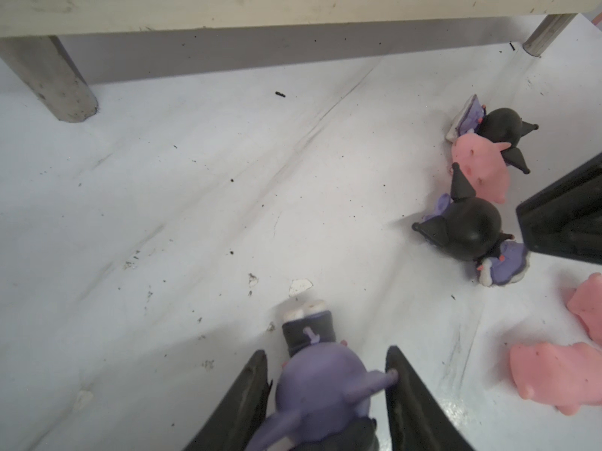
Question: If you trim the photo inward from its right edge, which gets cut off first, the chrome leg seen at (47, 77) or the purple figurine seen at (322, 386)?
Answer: the purple figurine

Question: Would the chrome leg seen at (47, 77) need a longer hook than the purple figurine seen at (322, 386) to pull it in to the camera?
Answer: yes

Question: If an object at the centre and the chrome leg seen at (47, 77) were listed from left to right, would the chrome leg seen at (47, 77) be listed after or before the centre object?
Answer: before

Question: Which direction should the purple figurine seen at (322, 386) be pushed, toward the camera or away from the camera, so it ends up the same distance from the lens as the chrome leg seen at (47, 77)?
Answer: away from the camera

